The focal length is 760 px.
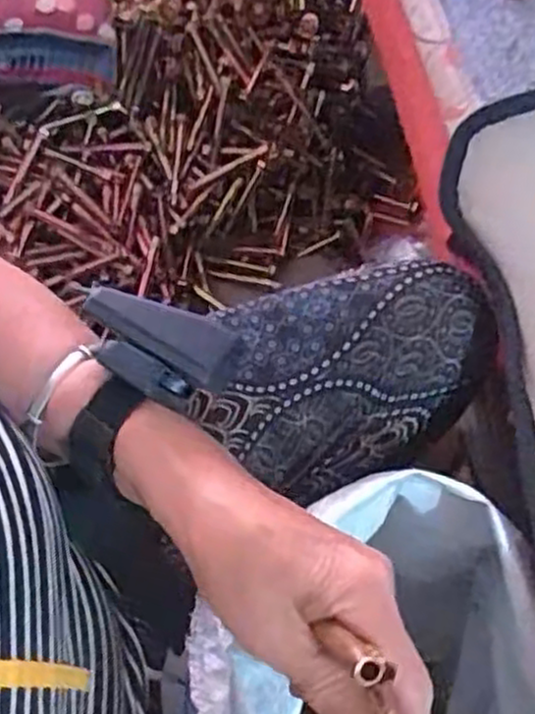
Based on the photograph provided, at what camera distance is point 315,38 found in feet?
3.131

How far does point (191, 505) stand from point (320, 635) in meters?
0.071

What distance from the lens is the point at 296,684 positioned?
28.9 centimetres

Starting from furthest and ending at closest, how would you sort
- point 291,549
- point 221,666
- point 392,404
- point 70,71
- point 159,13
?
1. point 159,13
2. point 70,71
3. point 392,404
4. point 221,666
5. point 291,549

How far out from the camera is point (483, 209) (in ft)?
1.511

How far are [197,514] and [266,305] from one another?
19.2 centimetres

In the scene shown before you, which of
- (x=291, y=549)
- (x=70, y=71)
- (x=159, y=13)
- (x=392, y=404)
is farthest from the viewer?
(x=159, y=13)

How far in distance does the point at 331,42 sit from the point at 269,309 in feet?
2.128

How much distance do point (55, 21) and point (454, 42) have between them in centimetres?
40.3

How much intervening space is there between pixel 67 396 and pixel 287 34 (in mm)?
736

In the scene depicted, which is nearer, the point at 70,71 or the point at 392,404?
the point at 392,404

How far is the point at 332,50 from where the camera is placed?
991mm

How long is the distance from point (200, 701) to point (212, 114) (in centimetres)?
69.3

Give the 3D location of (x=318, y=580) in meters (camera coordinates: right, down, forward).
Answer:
(0.019, 0.085, 0.284)

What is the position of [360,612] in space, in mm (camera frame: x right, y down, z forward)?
(34, 96, 282)

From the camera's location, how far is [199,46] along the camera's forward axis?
0.873m

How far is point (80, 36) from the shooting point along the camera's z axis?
766 mm

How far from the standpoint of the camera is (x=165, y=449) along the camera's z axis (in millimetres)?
318

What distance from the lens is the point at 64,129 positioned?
0.879 meters

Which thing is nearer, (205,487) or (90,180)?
(205,487)

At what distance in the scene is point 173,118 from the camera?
0.905 metres

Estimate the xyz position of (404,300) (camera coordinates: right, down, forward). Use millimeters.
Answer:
(77, -31, 455)
